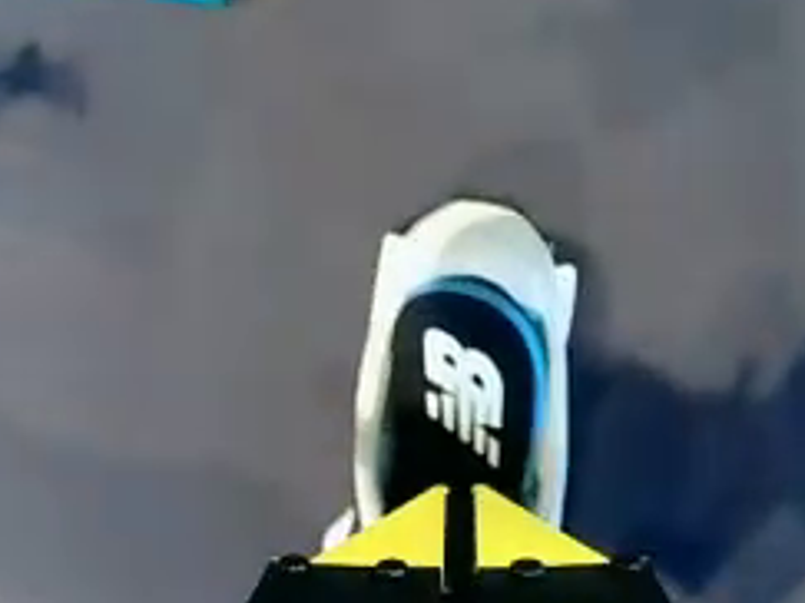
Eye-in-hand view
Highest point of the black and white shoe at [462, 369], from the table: 113 mm
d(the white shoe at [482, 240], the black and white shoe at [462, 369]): 47 mm
